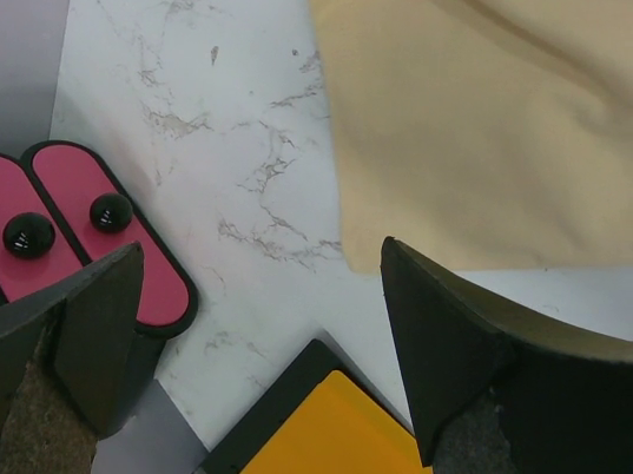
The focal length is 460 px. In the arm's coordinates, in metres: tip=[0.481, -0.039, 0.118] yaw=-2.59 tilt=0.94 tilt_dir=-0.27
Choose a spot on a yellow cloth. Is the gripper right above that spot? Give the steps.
Yellow cloth: pixel (477, 37)
Going straight down, the gripper lands at: (407, 193)
Error right in the picture ≈ 0.026 m
Error up in the picture ≈ 0.070 m
Picture right, in the arm's axes = (cos(yaw), sin(yaw)) = (cos(-2.59), sin(-2.59)) = (-0.852, -0.524)
Picture up, in the arm's axes = (-sin(yaw), cos(yaw)) = (0.524, -0.852)
Move = error right × picture right + error up × picture up = 0.026 × (-0.852, -0.524) + 0.070 × (0.524, -0.852) = (0.015, -0.073) m
Goal = tip + move = (0.481, -0.039) + (0.015, -0.073) = (0.496, -0.112) m
Length of the move = √(0.015² + (-0.073)²) = 0.075 m
Lined up (within 0.02 m)? 0.075 ≥ 0.02, so no
